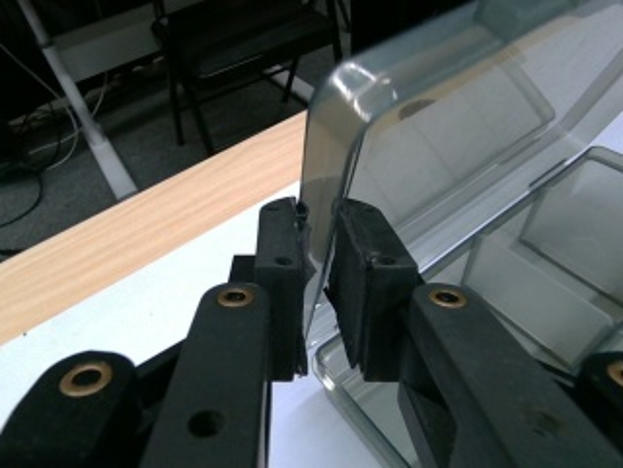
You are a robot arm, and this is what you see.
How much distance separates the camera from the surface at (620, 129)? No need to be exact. 31 cm
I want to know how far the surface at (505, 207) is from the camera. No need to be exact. 21 cm
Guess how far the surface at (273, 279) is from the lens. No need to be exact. 8 cm
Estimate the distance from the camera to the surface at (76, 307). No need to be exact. 24 cm
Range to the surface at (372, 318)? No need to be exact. 8 cm
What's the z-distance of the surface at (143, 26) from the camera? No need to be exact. 134 cm
